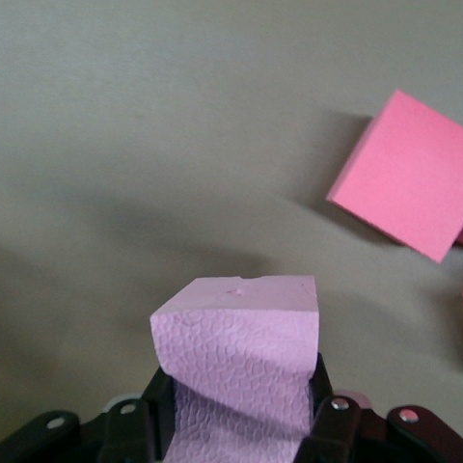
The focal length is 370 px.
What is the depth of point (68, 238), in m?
0.260
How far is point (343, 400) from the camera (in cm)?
11.5
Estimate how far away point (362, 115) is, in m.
0.229
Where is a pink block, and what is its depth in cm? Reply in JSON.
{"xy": [417, 174], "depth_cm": 17.3}
